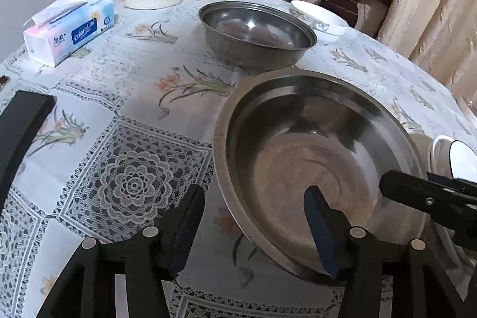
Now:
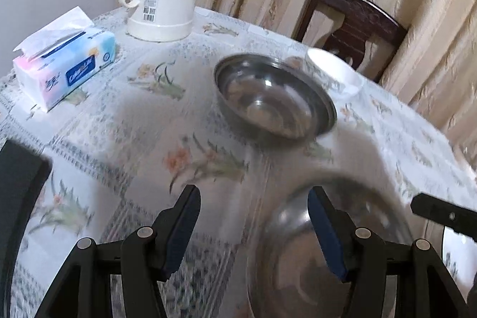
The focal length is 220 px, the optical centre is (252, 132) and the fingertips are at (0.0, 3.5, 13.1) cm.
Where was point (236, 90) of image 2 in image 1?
[223, 31]
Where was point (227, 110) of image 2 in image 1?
[214, 36]
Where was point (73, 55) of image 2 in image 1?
[77, 17]
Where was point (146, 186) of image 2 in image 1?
[139, 103]
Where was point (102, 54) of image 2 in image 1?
[102, 18]
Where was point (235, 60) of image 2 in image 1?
[218, 6]
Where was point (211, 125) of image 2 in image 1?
[201, 58]
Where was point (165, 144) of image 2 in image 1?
[158, 73]
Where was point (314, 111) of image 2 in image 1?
[296, 40]
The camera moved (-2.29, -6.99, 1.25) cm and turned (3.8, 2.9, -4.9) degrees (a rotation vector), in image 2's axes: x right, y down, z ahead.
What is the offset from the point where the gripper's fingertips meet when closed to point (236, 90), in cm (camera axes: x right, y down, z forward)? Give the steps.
In image 1: (223, 31)
Lens distortion: too large to triangulate
Depth ~ 25.9 cm
Right of the camera = (x - centre x) * depth / focal length = (236 - 252) * 25.9 / 220 = -1.9 cm
Down from the camera = (y - centre y) * depth / focal length = (90 - 132) * 25.9 / 220 = -4.9 cm
Offset = (right, down, depth) - fingertips = (-1.9, -4.9, 25.9) - (0.0, 3.5, 13.1) = (-1.9, -8.4, 12.8) cm
Would closing now pinch that exact spot? no
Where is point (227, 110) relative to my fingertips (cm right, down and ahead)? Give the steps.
In image 1: (214, 36)
Lens distortion: too large to triangulate
Depth ~ 20.1 cm
Right of the camera = (x - centre x) * depth / focal length = (227 - 252) * 20.1 / 220 = -2.3 cm
Down from the camera = (y - centre y) * depth / focal length = (110 - 132) * 20.1 / 220 = -2.0 cm
Offset = (right, down, depth) - fingertips = (-2.3, -2.0, 20.1) - (0.0, 3.5, 13.1) = (-2.3, -5.5, 7.0) cm
Would closing now pinch that exact spot? no
